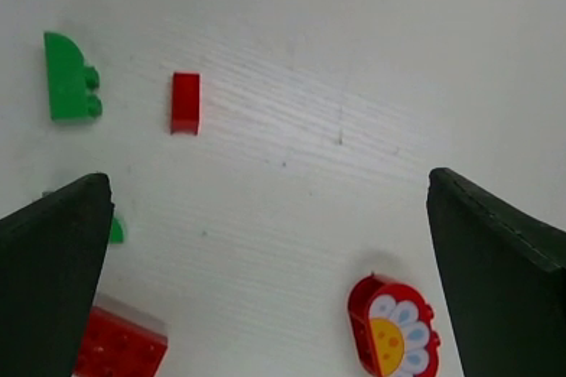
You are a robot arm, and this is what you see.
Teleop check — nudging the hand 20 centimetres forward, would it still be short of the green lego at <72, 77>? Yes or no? No
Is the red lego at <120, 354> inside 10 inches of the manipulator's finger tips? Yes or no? Yes
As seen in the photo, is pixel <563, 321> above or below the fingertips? Below
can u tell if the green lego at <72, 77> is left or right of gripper Left
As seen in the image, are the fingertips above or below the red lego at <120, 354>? Above
